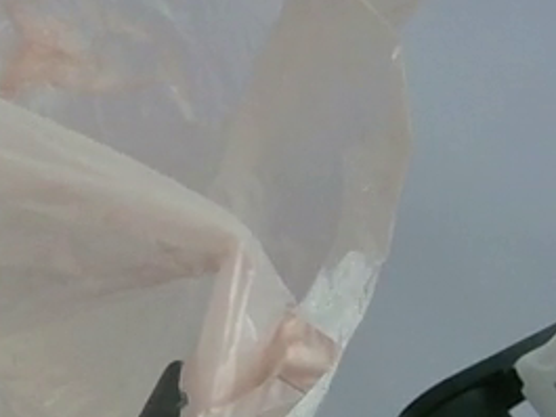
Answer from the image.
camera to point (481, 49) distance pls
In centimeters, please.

72 centimeters

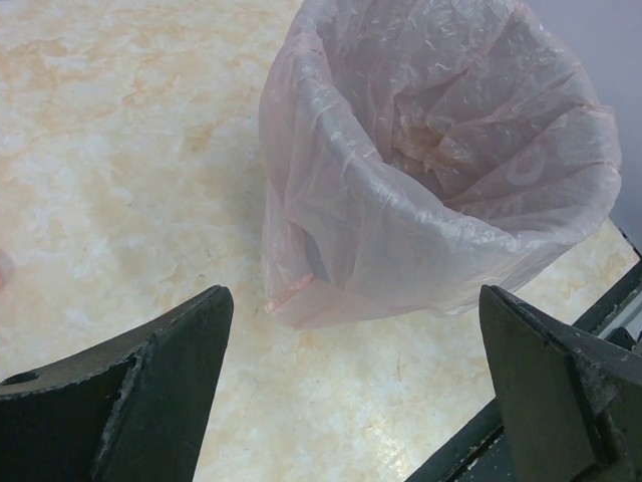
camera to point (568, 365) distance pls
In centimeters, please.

8 centimeters

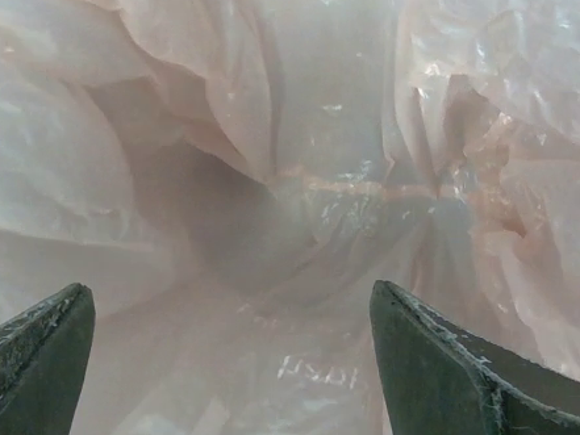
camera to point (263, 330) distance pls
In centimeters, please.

27 centimeters

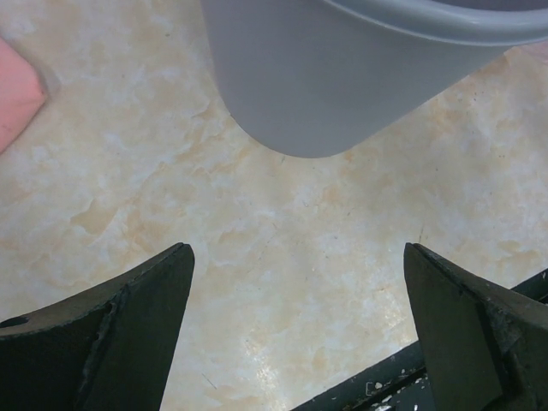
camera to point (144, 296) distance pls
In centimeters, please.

11 centimeters

